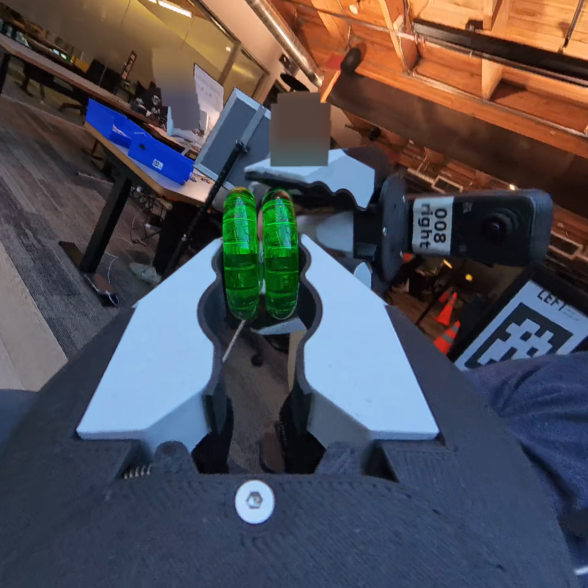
Question: I want to know how far the point at <28, 321> is from the camera.
a. 1.22 m
b. 0.63 m
Answer: a. 1.22 m

Question: I need to know: is the point at <298, 418> over 0.04 m from the camera?
a. No
b. Yes
Answer: b. Yes

Question: Give an estimate of the distance between the point at <4, 530> and the point at <28, 321>.
a. 2.37 m
b. 5.63 m
c. 3.65 m
d. 1.53 m
Answer: d. 1.53 m

Question: Which sits closer to the camera, the point at <172, 154> or the point at <541, 226>, in this frame?
a. the point at <172, 154>
b. the point at <541, 226>
Answer: b. the point at <541, 226>

Question: Find the distance between the point at <77, 346> and the camera.
a. 1.92 m
b. 1.27 m
Answer: b. 1.27 m

Question: Which is closer to where the photo was taken from, the point at <85, 273> or the point at <4, 530>?
a. the point at <85, 273>
b. the point at <4, 530>
Answer: b. the point at <4, 530>

Question: Give me the direct distance from the point at <172, 154> to the point at <77, 346>.
a. 0.99 m
b. 1.60 m
Answer: a. 0.99 m

